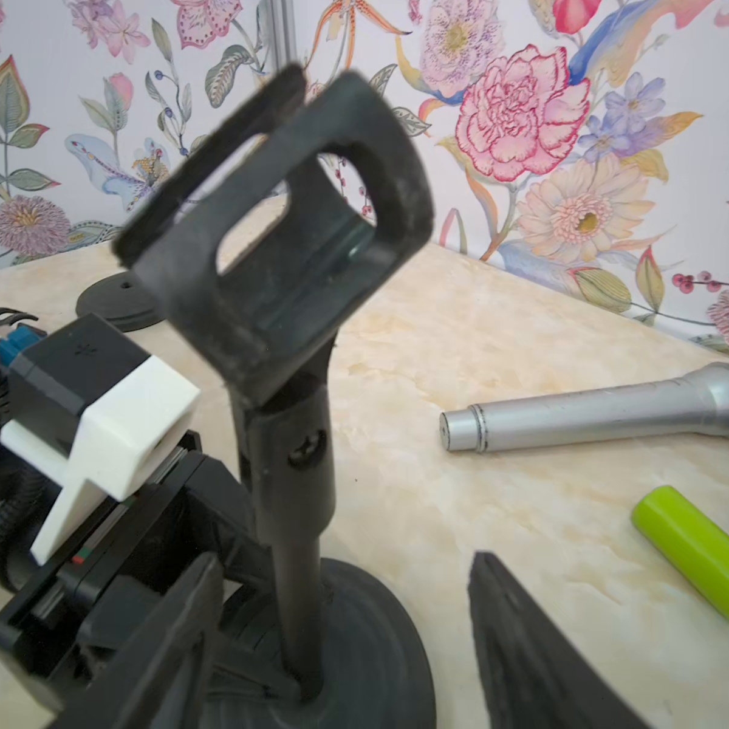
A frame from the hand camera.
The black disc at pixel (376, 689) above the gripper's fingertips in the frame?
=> No.
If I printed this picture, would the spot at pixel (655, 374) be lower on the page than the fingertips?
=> No.
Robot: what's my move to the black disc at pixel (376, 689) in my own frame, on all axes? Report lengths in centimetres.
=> The move is 1.2 cm right, 9.4 cm down and 2.5 cm forward.
